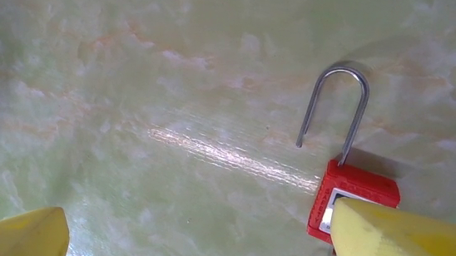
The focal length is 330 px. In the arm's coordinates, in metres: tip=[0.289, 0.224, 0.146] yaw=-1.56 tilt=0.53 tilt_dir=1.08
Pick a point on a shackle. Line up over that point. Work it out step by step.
Shackle: at (335, 107)
Where the gripper would land: (289, 111)
Gap right in the image: about 0.027 m
Gap up in the image: about 0.005 m
Image right, in the arm's axes = (cos(yaw), sin(yaw)) = (cos(-1.56), sin(-1.56)) = (0.011, -1.000)
Image up, in the arm's axes = (-sin(yaw), cos(yaw)) = (1.000, 0.011)
Move = gap right * image right + gap up * image up = 0.027 * (0.011, -1.000) + 0.005 * (1.000, 0.011) = (0.005, -0.027) m
New position = tip + move = (0.289, 0.224) + (0.005, -0.027) = (0.294, 0.197) m
Length of the move = sqrt(0.005^2 + (-0.027)^2) = 0.027 m
Lined up already (within 0.02 m)? 0.027 >= 0.02, so no
